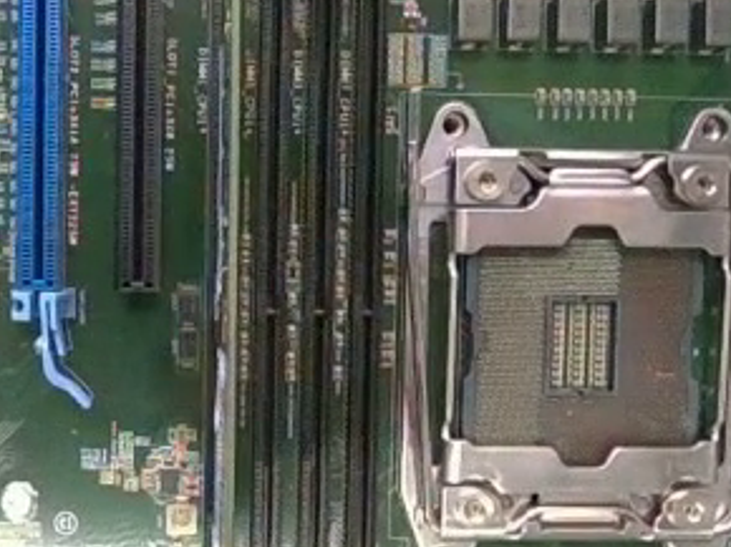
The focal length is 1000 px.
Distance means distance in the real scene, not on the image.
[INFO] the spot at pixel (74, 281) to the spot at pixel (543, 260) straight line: 10.0 cm
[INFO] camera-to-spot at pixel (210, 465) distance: 21.2 cm
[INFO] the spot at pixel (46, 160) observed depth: 19.9 cm
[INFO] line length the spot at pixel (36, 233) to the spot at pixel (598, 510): 13.3 cm
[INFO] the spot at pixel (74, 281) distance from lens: 20.7 cm
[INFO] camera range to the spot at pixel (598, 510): 22.2 cm
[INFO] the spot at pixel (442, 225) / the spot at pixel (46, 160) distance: 8.4 cm
